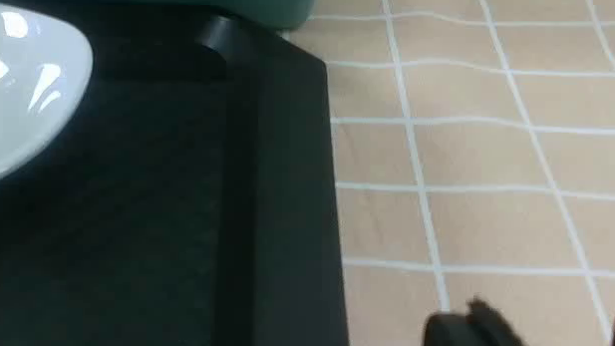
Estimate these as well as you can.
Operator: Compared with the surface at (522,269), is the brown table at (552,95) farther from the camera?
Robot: yep
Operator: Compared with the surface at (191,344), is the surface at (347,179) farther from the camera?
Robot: yep
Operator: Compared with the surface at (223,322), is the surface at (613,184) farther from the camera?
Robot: yep
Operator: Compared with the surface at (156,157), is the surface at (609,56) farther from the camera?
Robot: yep
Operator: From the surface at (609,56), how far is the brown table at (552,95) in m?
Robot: about 0.045 m
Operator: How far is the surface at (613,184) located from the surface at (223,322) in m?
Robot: about 0.163 m
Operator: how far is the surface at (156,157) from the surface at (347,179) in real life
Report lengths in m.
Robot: about 0.074 m
